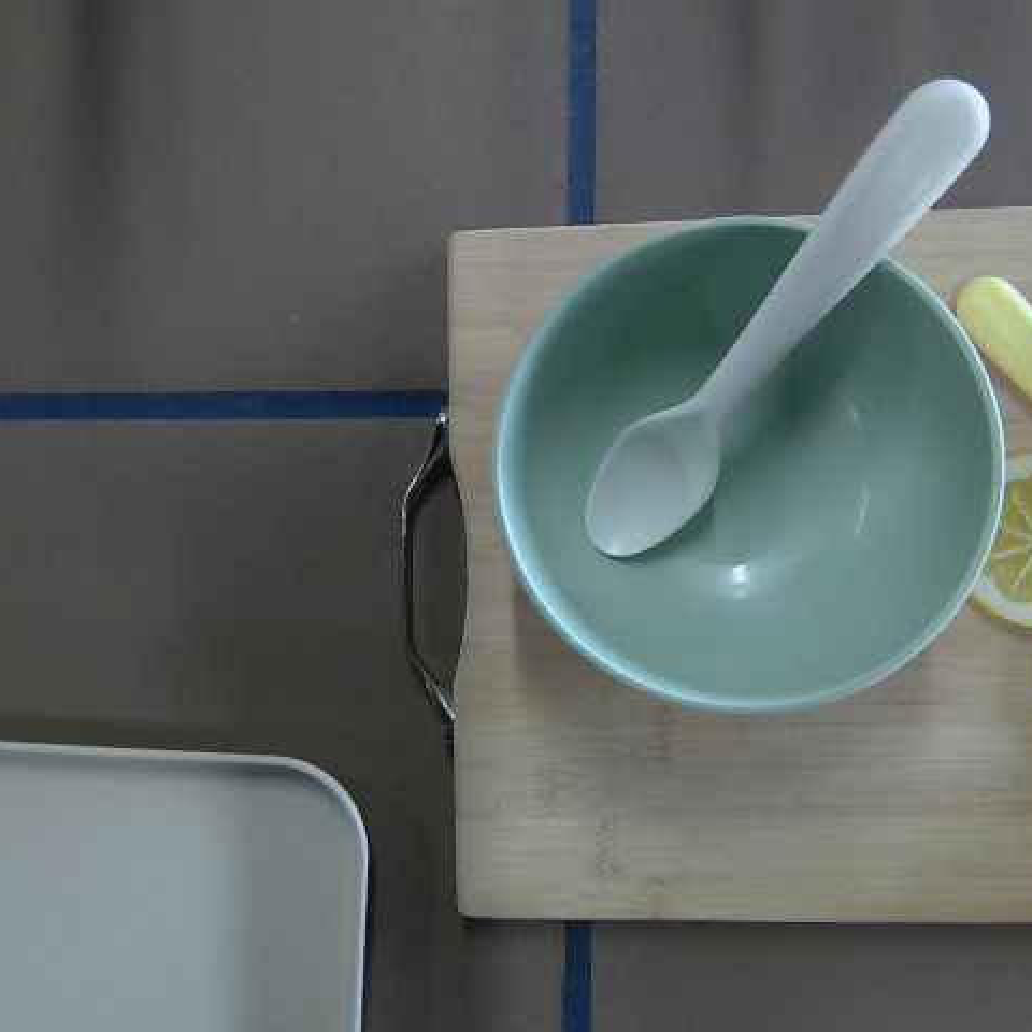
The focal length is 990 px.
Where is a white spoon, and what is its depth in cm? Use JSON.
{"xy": [661, 471], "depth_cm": 30.9}
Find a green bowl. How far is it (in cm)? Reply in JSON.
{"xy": [837, 547], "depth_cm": 30.6}
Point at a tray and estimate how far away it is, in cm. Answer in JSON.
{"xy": [16, 886], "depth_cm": 36.7}
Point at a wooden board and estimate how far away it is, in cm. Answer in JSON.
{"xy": [908, 800], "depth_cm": 33.2}
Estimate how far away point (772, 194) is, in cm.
36.1
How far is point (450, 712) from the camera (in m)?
0.351
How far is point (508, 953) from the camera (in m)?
0.354
